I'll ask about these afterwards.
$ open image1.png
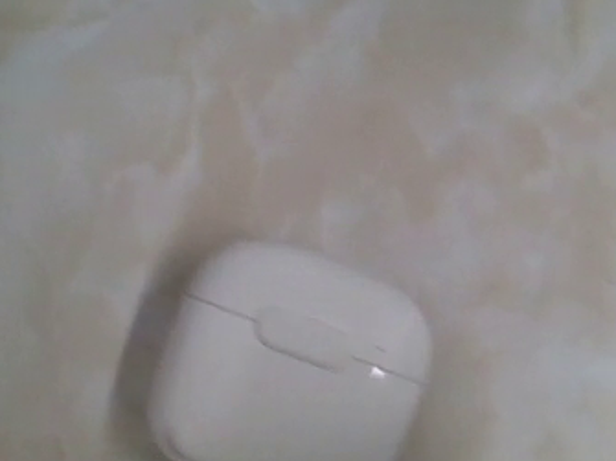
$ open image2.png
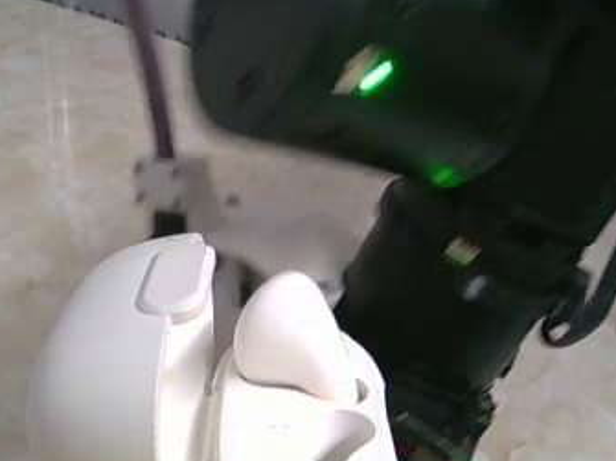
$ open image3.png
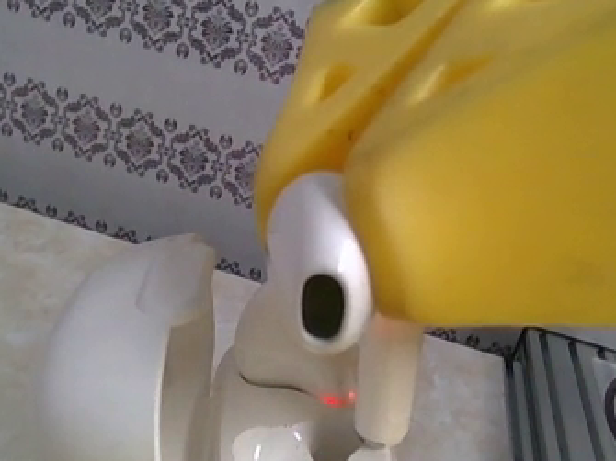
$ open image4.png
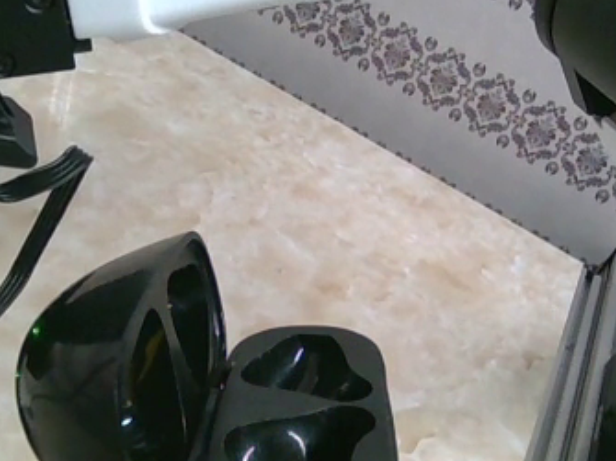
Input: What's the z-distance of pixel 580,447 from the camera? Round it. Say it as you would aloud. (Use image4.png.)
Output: Fifty centimetres.
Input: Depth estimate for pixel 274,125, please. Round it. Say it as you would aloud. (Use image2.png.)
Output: Thirteen centimetres.
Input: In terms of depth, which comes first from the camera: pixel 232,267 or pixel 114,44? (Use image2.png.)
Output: Pixel 232,267.
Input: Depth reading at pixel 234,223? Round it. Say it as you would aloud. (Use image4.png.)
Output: Fifty-seven centimetres.
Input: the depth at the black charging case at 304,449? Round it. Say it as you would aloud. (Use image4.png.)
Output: Eight centimetres.
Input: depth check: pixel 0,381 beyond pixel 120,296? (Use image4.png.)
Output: Yes.
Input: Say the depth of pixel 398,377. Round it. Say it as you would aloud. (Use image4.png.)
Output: Forty-nine centimetres.
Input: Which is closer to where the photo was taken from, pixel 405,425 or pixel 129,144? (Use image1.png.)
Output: Pixel 405,425.
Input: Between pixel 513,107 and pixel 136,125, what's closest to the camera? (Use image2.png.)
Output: Pixel 513,107.
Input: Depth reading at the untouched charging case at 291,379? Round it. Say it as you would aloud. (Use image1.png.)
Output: Twelve centimetres.
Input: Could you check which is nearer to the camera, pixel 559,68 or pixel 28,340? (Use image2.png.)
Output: Pixel 559,68.
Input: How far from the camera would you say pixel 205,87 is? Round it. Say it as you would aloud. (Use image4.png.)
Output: Seventy-four centimetres.
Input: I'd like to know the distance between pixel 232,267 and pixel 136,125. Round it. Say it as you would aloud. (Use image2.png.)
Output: Forty centimetres.
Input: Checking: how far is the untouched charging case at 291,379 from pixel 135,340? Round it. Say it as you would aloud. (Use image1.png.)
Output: Four centimetres.
